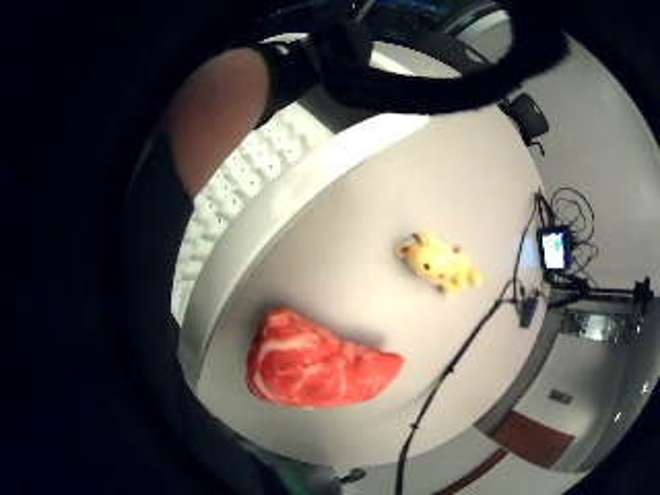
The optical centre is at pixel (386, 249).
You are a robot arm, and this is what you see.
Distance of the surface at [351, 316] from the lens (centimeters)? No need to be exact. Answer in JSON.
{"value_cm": 21}
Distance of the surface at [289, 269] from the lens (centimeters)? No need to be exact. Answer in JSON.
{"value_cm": 19}
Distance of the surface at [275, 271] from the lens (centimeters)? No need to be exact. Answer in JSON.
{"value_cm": 18}
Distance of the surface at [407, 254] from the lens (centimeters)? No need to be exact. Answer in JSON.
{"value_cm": 20}
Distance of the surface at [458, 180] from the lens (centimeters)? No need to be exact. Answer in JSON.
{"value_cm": 29}
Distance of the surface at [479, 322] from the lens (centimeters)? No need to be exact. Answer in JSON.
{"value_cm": 28}
